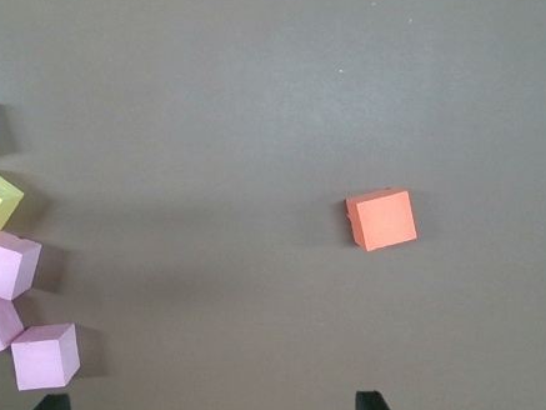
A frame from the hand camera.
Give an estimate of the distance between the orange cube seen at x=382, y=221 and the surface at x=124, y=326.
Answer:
They're about 14.2 in apart.
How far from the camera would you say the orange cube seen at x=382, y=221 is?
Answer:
It's 22.3 in away.
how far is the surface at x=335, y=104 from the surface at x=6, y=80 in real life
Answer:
roughly 16.0 in
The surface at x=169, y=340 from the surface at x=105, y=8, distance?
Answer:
Somewhere around 16.8 in.
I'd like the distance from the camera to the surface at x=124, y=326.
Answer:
Depth: 24.7 in.
